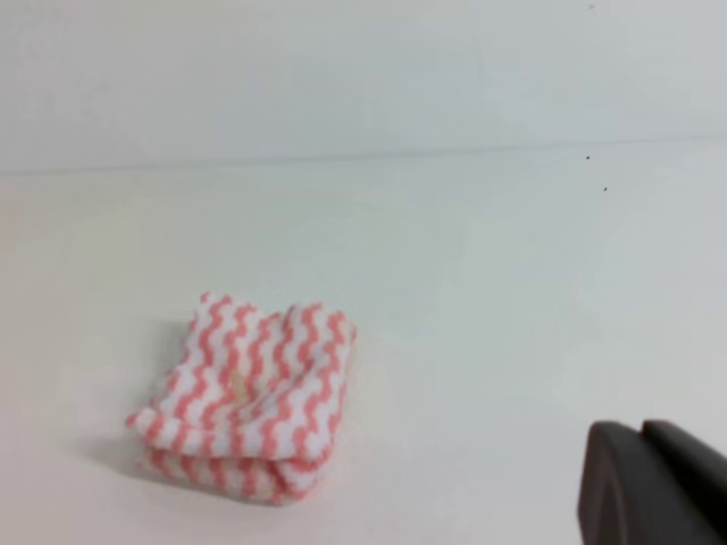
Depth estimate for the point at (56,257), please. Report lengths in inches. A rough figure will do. 19 inches
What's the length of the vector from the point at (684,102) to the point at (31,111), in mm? 552 millimetres
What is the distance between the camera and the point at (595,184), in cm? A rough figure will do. 55 centimetres
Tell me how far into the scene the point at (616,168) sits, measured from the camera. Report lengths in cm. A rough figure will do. 57 centimetres
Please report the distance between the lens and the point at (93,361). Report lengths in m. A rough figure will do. 0.39 metres
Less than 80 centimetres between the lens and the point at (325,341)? Yep
